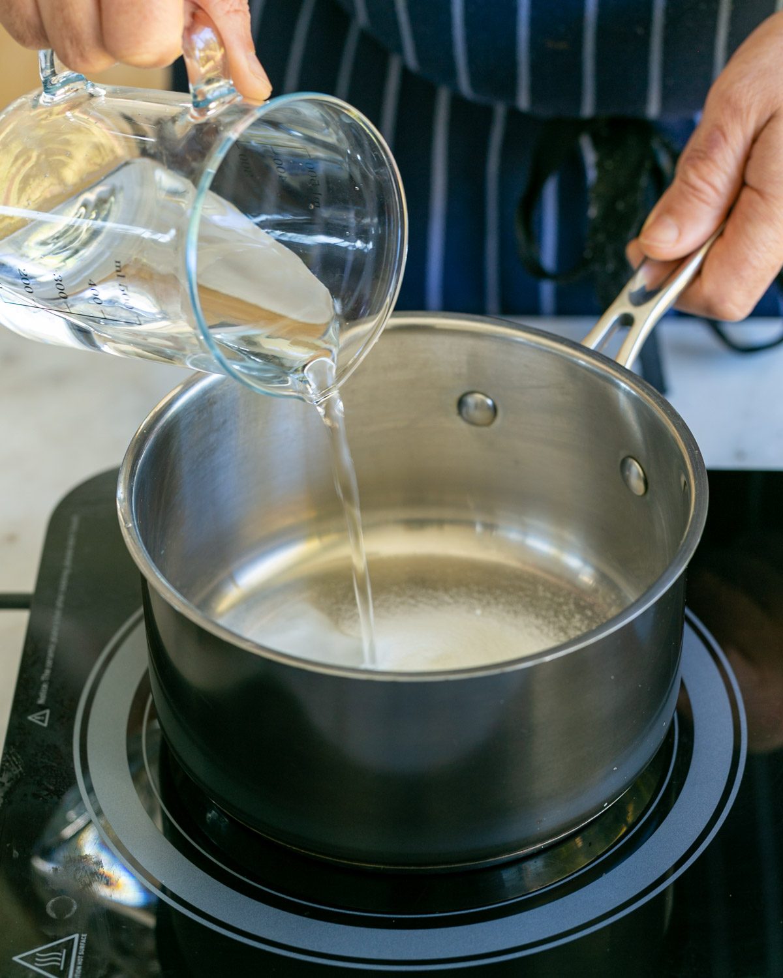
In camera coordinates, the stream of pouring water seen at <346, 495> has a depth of 57 centimetres.
